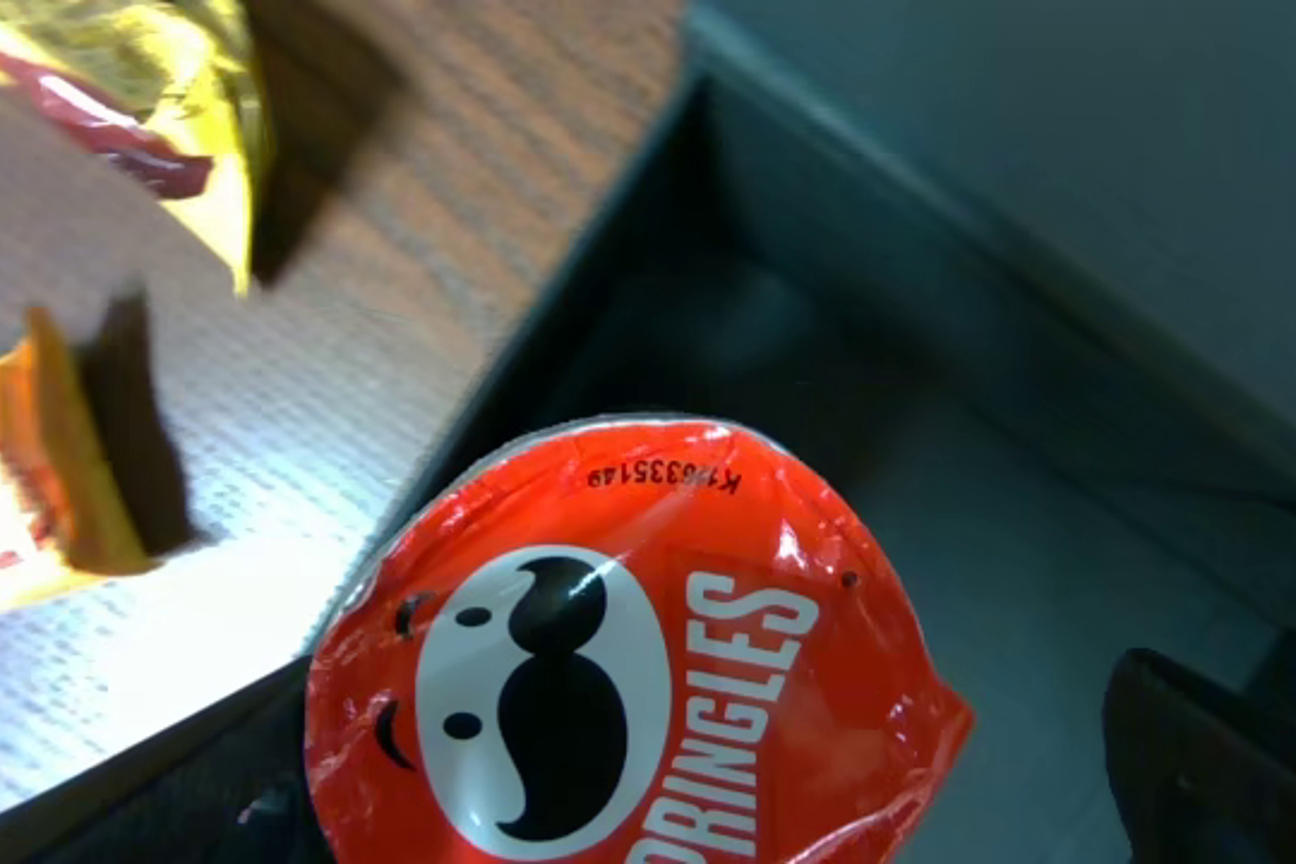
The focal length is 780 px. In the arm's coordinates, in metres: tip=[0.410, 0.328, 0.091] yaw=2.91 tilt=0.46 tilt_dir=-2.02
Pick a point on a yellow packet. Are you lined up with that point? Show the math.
Yellow packet: at (133, 70)
Where the gripper would land: (713, 714)
Error right in the picture ≈ -0.104 m
Error up in the picture ≈ 0.102 m
Picture right, in the arm's axes = (cos(yaw), sin(yaw)) = (cos(2.91), sin(2.91)) = (-0.973, 0.230)
Picture up, in the arm's axes = (-sin(yaw), cos(yaw)) = (-0.230, -0.973)
Move = error right × picture right + error up × picture up = -0.104 × (-0.973, 0.230) + 0.102 × (-0.230, -0.973) = (0.078, -0.123) m
Target = tip + move = (0.410, 0.328) + (0.078, -0.123) = (0.488, 0.205) m
Length of the move = √(0.078² + (-0.123)²) = 0.146 m
Lined up (within 0.02 m)? 0.146 ≥ 0.02, so no
